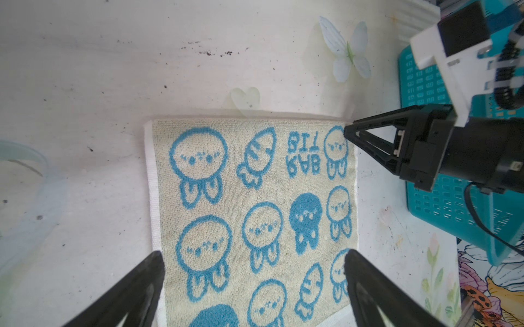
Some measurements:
### lateral offset of the teal basket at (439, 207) from the gripper fingers?
1. right by 0.295 metres
2. left by 0.295 metres
1

### How far in the gripper's pointing direction does the teal basket lie beyond the fingertips?
1. 0.162 metres
2. 0.311 metres
3. 1.141 metres
4. 0.596 metres
1

### Work out how far the gripper fingertips are from the towel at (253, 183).
1. 0.105 metres
2. 0.027 metres
3. 0.067 metres
4. 0.042 metres
1

